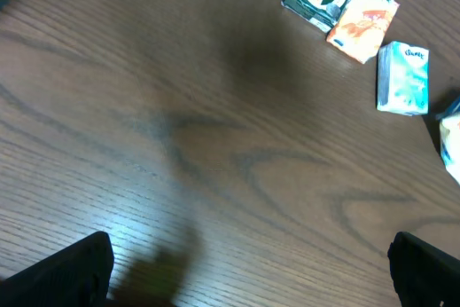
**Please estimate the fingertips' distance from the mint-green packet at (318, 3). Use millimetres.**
275 millimetres.

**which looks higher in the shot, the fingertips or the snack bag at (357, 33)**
The snack bag at (357, 33).

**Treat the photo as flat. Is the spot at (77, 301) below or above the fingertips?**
Below.

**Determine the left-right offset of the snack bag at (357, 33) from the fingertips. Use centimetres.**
Right 11.5 centimetres.

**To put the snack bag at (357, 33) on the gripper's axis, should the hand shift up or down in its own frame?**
Up.

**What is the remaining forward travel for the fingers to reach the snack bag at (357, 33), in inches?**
10.0 inches.

